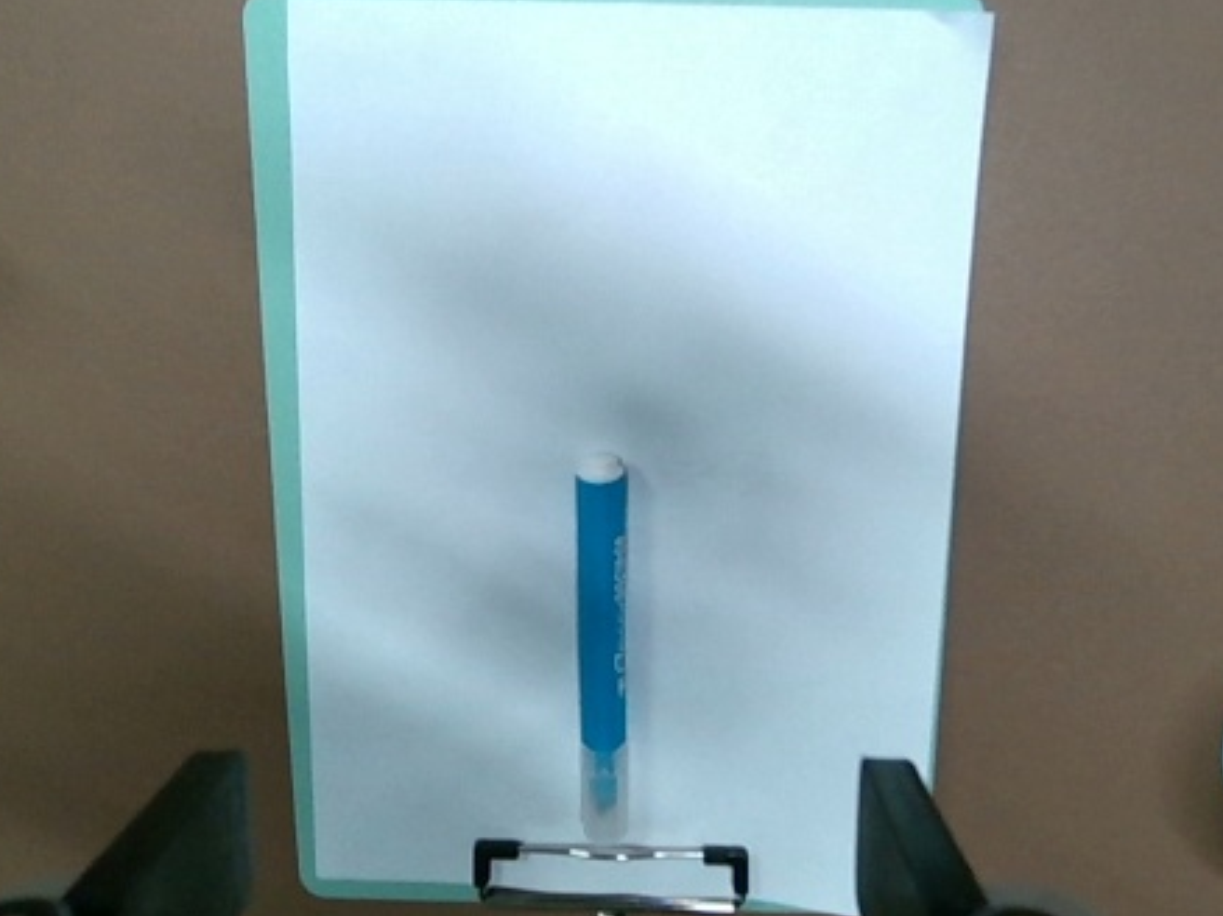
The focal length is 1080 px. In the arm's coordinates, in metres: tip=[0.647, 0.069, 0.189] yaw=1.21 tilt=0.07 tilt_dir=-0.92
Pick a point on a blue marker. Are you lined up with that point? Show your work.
Blue marker: at (601, 487)
Where the gripper would land: (616, 487)
Offset right in the image ≈ -0.005 m
Offset up in the image ≈ 0.000 m
Image right, in the arm's axes = (cos(yaw), sin(yaw)) = (cos(1.21), sin(1.21)) = (0.353, 0.936)
Image up, in the arm's axes = (-sin(yaw), cos(yaw)) = (-0.936, 0.353)
Move = offset right × image right + offset up × image up = -0.005 × (0.353, 0.936) + 0.000 × (-0.936, 0.353) = (-0.002, -0.005) m
New position = tip + move = (0.647, 0.069) + (-0.002, -0.005) = (0.645, 0.064) m
Distance to move = √((-0.002)² + (-0.005)²) = 0.005 m
Lined up (within 0.02 m)? 0.005 < 0.02, so yes
